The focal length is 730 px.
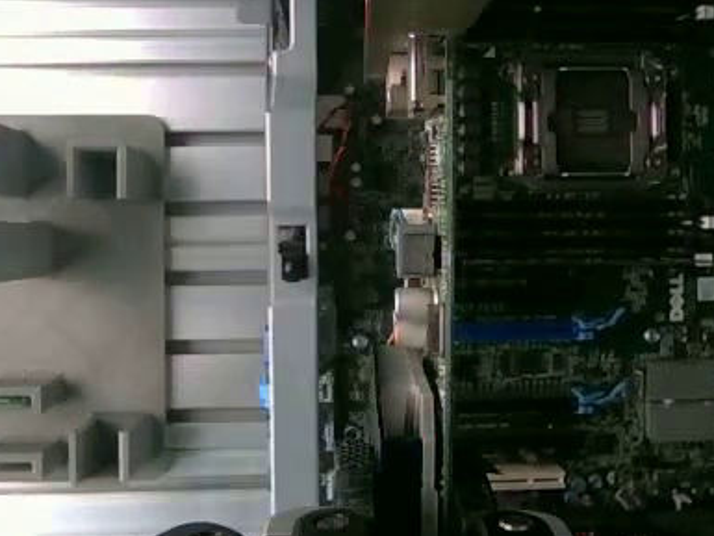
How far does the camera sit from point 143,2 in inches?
16.42

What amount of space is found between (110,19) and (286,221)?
0.779 feet

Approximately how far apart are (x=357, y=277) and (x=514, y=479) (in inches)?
5.53

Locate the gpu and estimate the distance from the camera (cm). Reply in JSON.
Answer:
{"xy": [407, 477], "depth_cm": 13.4}

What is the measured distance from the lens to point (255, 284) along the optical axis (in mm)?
425

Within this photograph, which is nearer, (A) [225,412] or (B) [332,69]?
(B) [332,69]

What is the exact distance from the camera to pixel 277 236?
10.05 inches

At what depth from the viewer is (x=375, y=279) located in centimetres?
40.6

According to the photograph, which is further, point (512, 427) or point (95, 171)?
point (512, 427)

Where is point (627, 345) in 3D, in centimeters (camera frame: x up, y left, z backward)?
(-4.4, -15.3, -40.9)

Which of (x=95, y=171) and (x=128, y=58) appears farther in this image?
(x=128, y=58)

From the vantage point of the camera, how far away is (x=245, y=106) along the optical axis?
1.378 ft

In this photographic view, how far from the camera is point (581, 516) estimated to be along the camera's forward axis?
40.3 cm

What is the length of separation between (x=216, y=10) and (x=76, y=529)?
0.311m

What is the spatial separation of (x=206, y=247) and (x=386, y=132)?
0.403ft

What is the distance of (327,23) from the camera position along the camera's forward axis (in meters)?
0.397

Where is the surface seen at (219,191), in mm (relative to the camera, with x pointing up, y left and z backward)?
(44, 79, -422)

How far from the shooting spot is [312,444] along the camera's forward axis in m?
0.258
